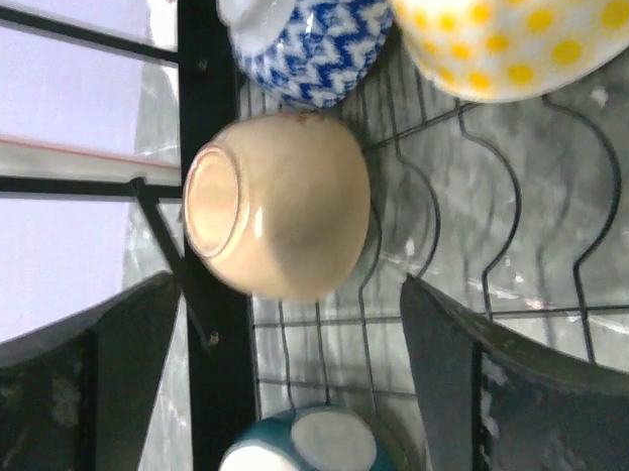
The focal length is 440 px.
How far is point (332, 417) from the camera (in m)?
0.23
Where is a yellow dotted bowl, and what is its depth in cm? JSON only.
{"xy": [501, 41], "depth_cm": 14.7}
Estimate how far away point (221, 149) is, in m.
0.23
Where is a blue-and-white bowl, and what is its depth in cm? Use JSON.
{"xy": [308, 31], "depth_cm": 21.3}
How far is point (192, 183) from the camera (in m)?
0.25
